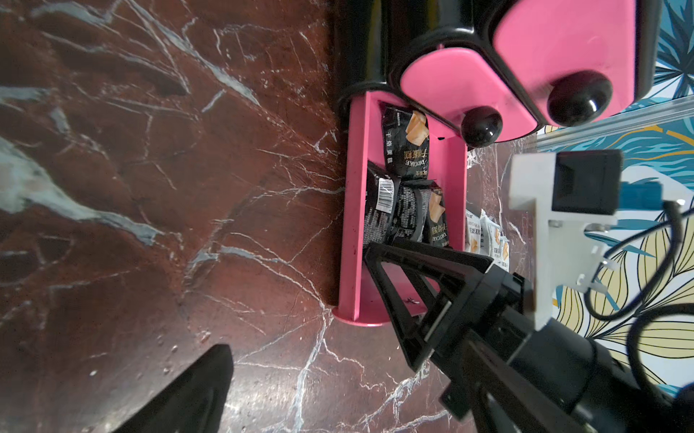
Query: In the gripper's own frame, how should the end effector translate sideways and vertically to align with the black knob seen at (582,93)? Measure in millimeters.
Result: Right: 144 mm, up: 84 mm
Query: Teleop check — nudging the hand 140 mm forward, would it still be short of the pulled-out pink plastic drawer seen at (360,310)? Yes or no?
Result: No
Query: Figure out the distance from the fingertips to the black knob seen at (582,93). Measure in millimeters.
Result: Approx. 195 mm
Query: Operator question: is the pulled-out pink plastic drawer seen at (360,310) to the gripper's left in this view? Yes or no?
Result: No
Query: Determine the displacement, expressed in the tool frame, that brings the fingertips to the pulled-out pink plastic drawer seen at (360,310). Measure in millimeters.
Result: Right: 11 mm, down: 61 mm, forward: 77 mm
